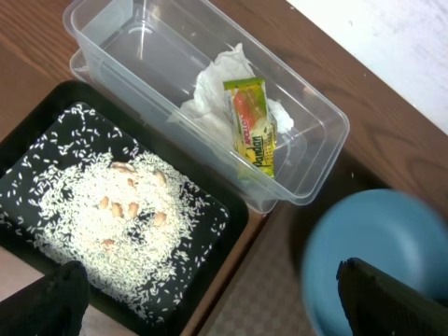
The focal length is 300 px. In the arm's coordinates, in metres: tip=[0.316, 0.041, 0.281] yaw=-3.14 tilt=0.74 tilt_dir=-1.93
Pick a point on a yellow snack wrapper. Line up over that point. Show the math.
Yellow snack wrapper: pixel (253, 130)
Where the gripper would land: (136, 247)
Offset right in the picture ~ 0.137 m
Offset up in the picture ~ 0.151 m
Picture right, in the arm's axes = (cos(yaw), sin(yaw)) = (cos(-3.14), sin(-3.14)) = (-1.000, -0.002)
Picture up, in the arm's axes = (-sin(yaw), cos(yaw)) = (0.002, -1.000)
Move = offset right * picture right + offset up * picture up = 0.137 * (-1.000, -0.002) + 0.151 * (0.002, -1.000) = (-0.137, -0.151) m
Goal = tip + move = (0.316, 0.041) + (-0.137, -0.151) = (0.179, -0.110) m
Length of the move = sqrt((-0.137)**2 + (-0.151)**2) = 0.204 m
Already lined up (within 0.02 m)? 0.204 >= 0.02, so no
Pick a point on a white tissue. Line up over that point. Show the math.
White tissue: pixel (205, 110)
Where the gripper would land: (136, 247)
Offset right in the picture ~ 0.077 m
Offset up in the picture ~ 0.178 m
Picture right, in the arm's axes = (cos(yaw), sin(yaw)) = (cos(-3.14), sin(-3.14)) = (-1.000, -0.002)
Picture up, in the arm's axes = (-sin(yaw), cos(yaw)) = (0.002, -1.000)
Move = offset right * picture right + offset up * picture up = 0.077 * (-1.000, -0.002) + 0.178 * (0.002, -1.000) = (-0.077, -0.178) m
Goal = tip + move = (0.316, 0.041) + (-0.077, -0.178) = (0.239, -0.137) m
Length of the move = sqrt((-0.077)**2 + (-0.178)**2) = 0.194 m
Already lined up (within 0.02 m)? 0.194 >= 0.02, so no
